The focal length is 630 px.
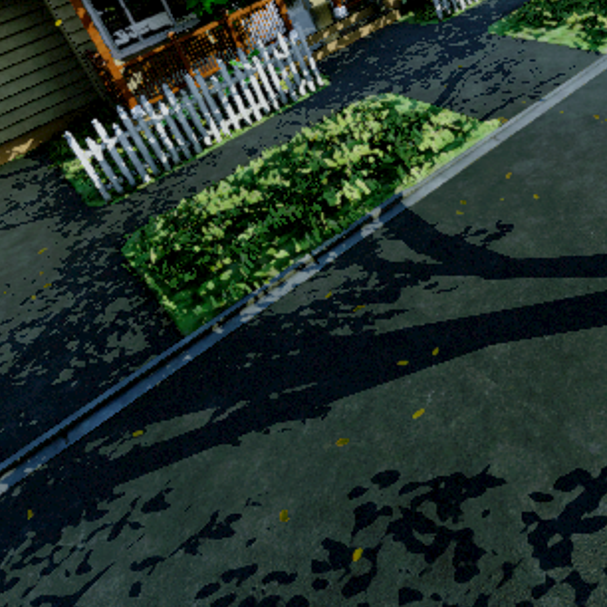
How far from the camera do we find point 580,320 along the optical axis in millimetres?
4948

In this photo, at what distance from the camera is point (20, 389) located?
7373mm

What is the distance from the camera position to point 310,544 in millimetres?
4643

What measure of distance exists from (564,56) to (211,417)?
700cm

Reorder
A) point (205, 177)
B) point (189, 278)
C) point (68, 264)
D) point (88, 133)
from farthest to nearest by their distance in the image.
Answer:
point (88, 133) → point (205, 177) → point (68, 264) → point (189, 278)

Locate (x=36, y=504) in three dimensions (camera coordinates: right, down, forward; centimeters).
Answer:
(-206, 152, 608)

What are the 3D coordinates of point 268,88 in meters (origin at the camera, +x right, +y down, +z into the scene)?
(-0.59, -3.66, 10.55)

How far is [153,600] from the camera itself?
4.89 m

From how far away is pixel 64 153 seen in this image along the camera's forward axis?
498 inches

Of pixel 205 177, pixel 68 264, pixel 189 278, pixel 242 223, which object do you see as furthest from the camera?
pixel 205 177

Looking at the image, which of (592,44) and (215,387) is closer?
(215,387)

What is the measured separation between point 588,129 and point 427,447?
4.46 metres

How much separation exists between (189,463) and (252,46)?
9700 mm

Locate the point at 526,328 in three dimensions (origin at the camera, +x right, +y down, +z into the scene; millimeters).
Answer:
(1844, 199, 5137)

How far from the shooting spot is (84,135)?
41.8 feet

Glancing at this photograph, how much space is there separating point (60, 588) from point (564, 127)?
651 cm

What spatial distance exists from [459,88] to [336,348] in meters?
5.07

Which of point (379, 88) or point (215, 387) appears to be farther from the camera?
point (379, 88)

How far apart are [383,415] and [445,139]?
4332 mm

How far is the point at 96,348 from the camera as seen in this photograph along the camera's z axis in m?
7.43

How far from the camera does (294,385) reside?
5808 millimetres

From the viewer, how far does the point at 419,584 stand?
13.5ft

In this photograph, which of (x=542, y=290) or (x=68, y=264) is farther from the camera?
(x=68, y=264)
